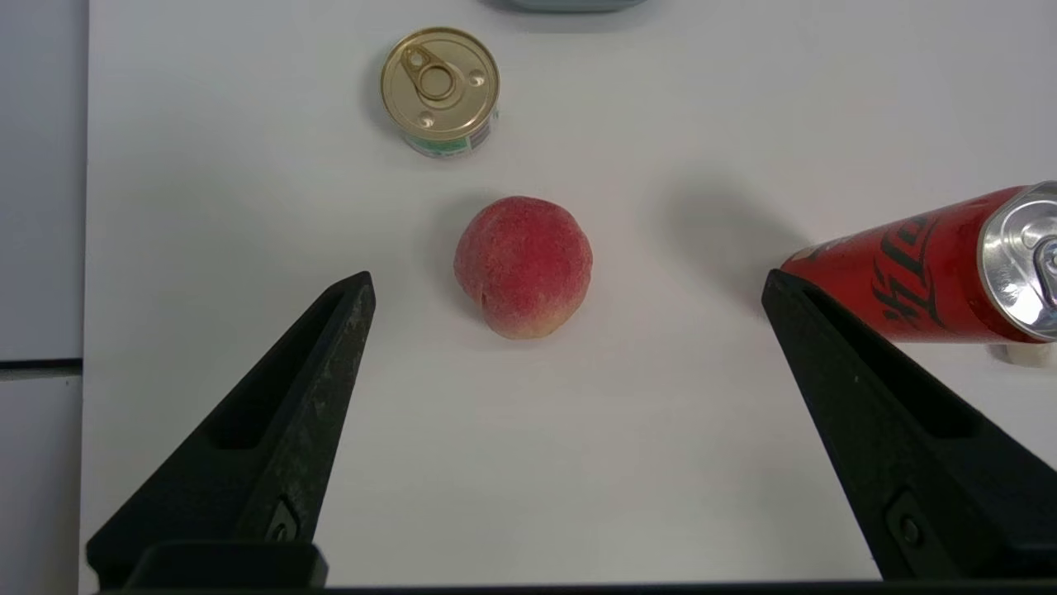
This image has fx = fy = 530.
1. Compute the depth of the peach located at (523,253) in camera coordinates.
around 24.8 cm
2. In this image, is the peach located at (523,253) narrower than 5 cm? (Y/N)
N
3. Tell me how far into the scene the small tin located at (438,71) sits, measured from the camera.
around 29.7 cm
